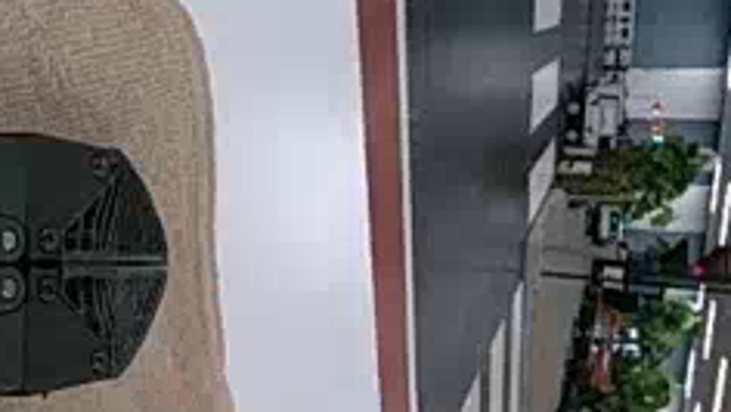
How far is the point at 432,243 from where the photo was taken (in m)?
3.705

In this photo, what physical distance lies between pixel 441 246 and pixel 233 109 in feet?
11.836

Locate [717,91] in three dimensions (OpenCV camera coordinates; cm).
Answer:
(667.2, -216.6, 1263.4)

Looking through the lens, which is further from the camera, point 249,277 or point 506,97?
point 506,97

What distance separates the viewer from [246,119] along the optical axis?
32.6 cm

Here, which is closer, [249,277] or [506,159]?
[249,277]

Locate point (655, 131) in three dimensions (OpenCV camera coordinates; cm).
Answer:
(570.0, -145.2, 1310.9)

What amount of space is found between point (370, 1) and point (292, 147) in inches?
95.45

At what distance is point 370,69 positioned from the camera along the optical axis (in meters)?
2.730

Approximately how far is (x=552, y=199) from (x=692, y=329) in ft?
20.816

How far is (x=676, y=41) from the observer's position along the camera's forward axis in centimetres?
1281.6

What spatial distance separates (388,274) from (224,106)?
2845 mm

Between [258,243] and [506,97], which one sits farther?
[506,97]

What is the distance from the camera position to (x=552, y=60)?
7372 millimetres

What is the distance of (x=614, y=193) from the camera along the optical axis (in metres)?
8.380

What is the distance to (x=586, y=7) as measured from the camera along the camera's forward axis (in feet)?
32.954

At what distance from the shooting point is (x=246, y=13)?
12.70 inches

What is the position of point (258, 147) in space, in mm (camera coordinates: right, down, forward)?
(-53, -29, 339)

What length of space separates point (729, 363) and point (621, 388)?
5.742ft

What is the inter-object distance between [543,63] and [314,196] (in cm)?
680.0

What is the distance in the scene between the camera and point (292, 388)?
0.388m
